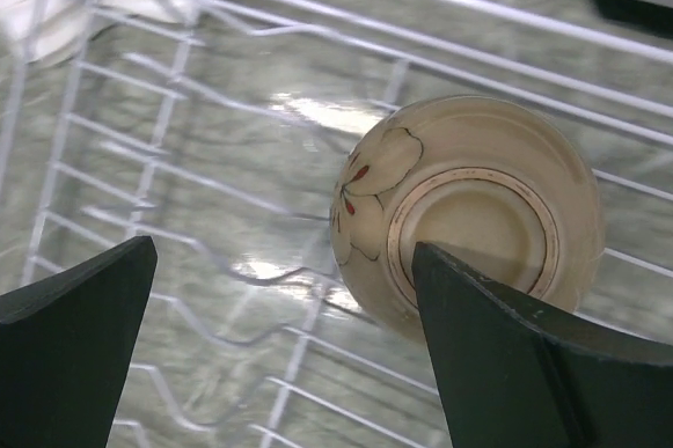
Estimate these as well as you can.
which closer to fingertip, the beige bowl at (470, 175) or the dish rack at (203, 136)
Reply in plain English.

Weighing the beige bowl against the dish rack, the one closer to the hand is the beige bowl.

